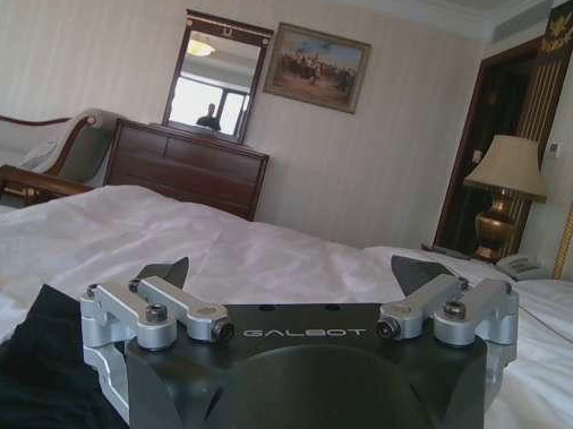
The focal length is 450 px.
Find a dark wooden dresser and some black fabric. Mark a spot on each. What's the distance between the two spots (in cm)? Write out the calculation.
Dark wooden dresser: pixel (188, 168), depth ≈ 318.7 cm
Black fabric: pixel (36, 384), depth ≈ 39.7 cm
Difference across the image ≈ 38.4 cm
Depth difference = 318.7 - 39.7 = 279.0 cm
Straight-line distance = √(difference across the image² + depth difference²) = √(38.4² + 279.0²) = 281.6 cm
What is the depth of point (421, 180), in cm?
366.5
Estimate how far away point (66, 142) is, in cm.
291.2
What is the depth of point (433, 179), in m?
3.666
